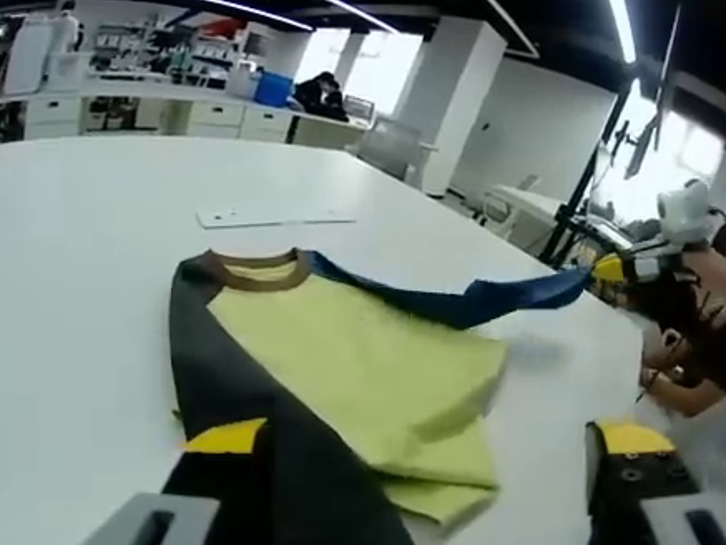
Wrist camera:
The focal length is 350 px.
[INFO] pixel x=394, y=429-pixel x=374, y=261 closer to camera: pixel x=394, y=429
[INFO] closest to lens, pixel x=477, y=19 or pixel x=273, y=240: pixel x=273, y=240
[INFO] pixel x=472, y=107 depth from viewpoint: 4.247 meters
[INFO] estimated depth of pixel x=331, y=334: 0.334 meters
